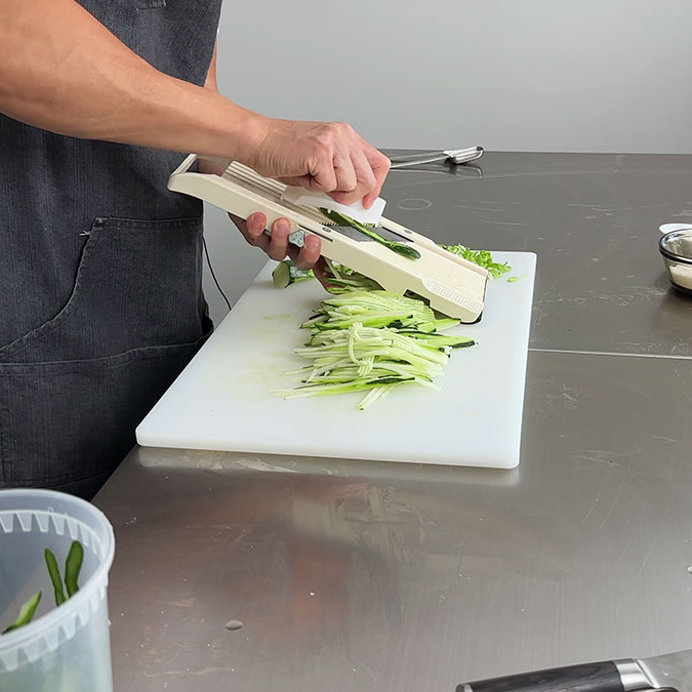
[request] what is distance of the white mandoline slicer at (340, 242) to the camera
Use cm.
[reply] 104.6 centimeters
